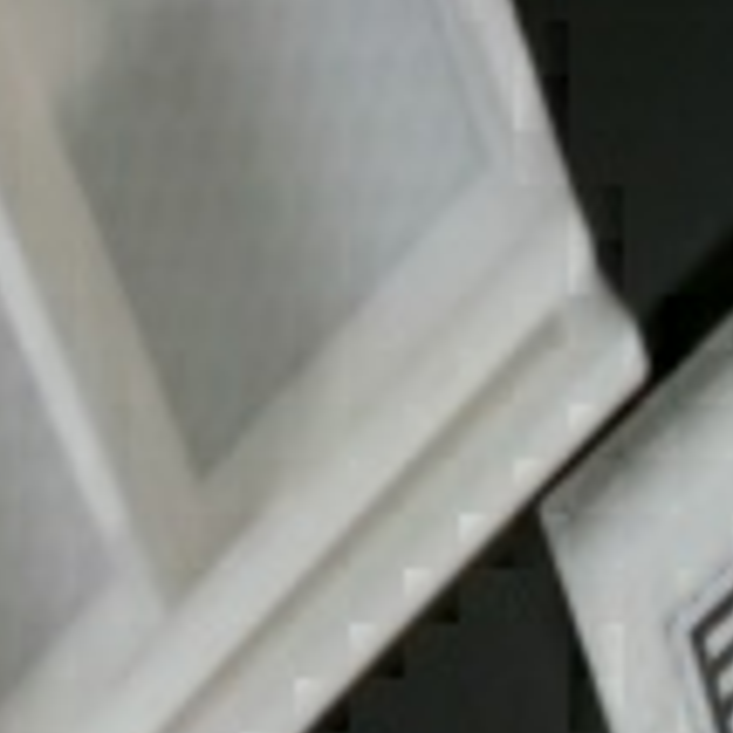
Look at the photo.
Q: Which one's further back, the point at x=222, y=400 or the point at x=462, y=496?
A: point at x=222, y=400
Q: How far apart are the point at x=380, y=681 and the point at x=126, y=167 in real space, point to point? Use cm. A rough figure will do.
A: 7
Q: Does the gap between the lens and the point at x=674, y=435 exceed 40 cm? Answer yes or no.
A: no
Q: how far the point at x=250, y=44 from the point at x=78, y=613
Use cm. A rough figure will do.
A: 6
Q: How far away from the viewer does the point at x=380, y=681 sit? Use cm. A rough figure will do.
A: 20
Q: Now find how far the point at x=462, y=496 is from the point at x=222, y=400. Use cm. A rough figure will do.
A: 6
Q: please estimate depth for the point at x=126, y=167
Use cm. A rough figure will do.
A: 17
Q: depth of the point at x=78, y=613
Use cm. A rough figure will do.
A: 19
